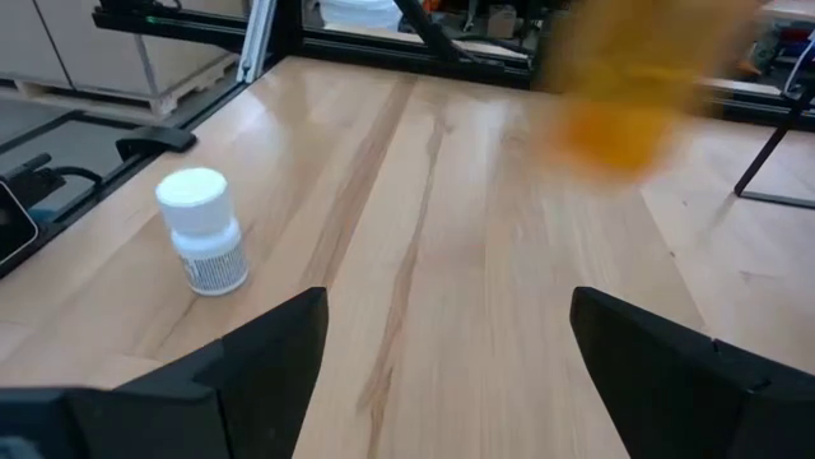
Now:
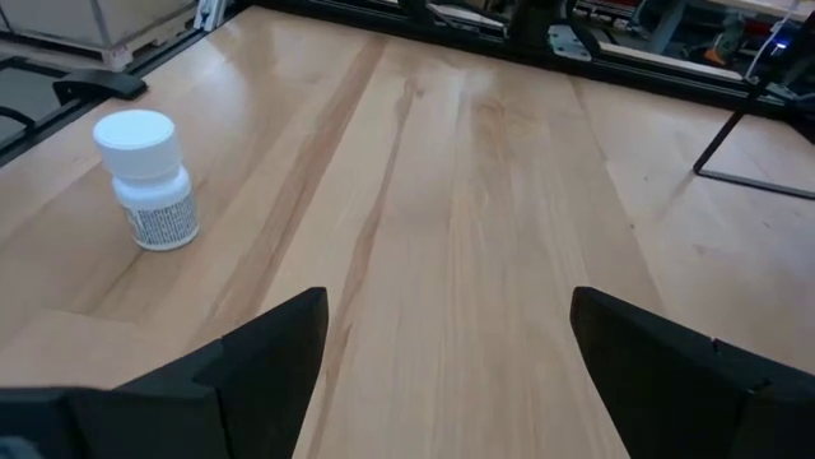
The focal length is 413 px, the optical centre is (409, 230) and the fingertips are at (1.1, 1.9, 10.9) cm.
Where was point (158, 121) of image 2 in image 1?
[212, 179]
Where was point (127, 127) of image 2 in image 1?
[185, 187]
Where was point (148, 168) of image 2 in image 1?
[203, 223]
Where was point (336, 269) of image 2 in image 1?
[377, 309]
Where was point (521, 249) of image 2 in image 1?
[558, 282]
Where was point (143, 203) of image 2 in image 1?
[198, 253]
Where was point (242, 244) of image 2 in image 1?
[287, 287]
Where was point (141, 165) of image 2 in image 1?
[197, 220]
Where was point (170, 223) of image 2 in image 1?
[222, 270]
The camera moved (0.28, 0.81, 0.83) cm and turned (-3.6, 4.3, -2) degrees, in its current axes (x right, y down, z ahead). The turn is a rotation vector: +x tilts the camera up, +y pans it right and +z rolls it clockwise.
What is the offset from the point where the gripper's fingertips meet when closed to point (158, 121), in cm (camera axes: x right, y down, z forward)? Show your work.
Same point in image 1: (212, 179)
Lens distortion: small
Without the rotation = (212, 179) rotated by (3.6, -4.3, 2) degrees = (173, 142)
Disparity in y = 142 - 121 = 21 px
Pixels from centre = 142 - 230 = -88 px
Depth = (focal length · move down - pixels from centre · move ahead) / disparity = (413 · 0.81 - (-88) · 0.83) / 21 = (334.53 - (-73.04)) / 21 = 407.57 / 21 = 19.4 cm
Right of the camera = (x - centre x) · depth / focal length = (158 - 409) · 19.4 / 413 = -11.8 cm
Down from the camera = (y - centre y) · depth / focal length = (121 - 230) · 19.4 / 413 = -5.1 cm
Offset = (right, down, depth) - fingertips = (-11.8, -5.1, 19.4) - (1.1, 1.9, 10.9) = (-12.9, -7.0, 8.5) cm
Between the fingers? no
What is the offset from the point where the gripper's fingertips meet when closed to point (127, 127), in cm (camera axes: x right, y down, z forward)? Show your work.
Same point in image 1: (185, 187)
Lens distortion: small
Without the rotation = (185, 187) rotated by (3.6, -4.3, 2) degrees = (143, 149)
Disparity in y = 149 - 127 = 22 px
Pixels from centre = 149 - 230 = -81 px
Depth = (focal length · move down - pixels from centre · move ahead) / disparity = (413 · 0.81 - (-81) · 0.83) / 22 = (334.53 - (-67.23)) / 22 = 401.76 / 22 = 18.3 cm
Right of the camera = (x - centre x) · depth / focal length = (127 - 409) · 18.3 / 413 = -12.5 cm
Down from the camera = (y - centre y) · depth / focal length = (127 - 230) · 18.3 / 413 = -4.6 cm
Offset = (right, down, depth) - fingertips = (-12.5, -4.6, 18.3) - (1.1, 1.9, 10.9) = (-13.6, -6.5, 7.4) cm
Between the fingers? no
